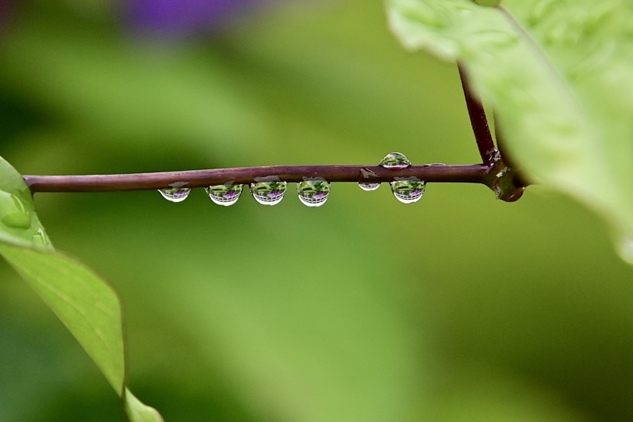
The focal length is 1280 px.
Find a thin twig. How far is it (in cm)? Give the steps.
Pixel: (260, 175)
Opposite edges: (27, 184), (490, 168)
Span in pixels = √((490 − 27)² + (184 − 168)²) = 463 px
Actual span ≈ 4.3 cm
Distance = focal length × actual span ÷ span in pixels = 1280 × 4.3 ÷ 463 = 11.9 cm
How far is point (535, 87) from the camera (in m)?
0.097
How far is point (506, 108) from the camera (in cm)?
9.5
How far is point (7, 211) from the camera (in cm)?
11.7
